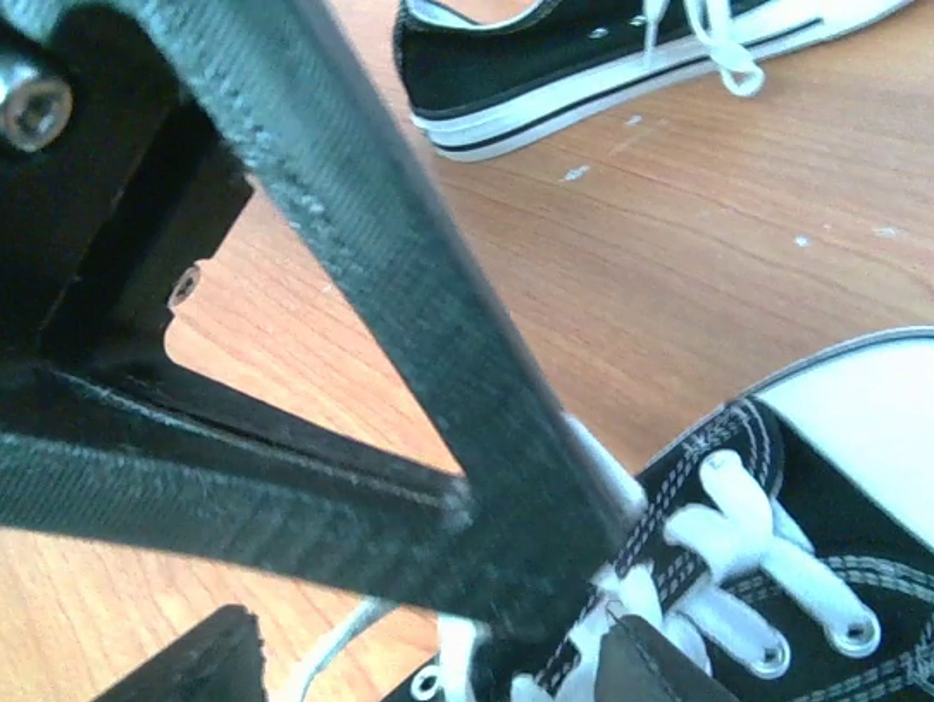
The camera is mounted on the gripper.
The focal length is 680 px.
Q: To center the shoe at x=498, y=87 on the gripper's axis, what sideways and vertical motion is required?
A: Right: 2.6 cm, then up: 7.3 cm
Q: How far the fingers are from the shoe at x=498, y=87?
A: Roughly 27.2 cm
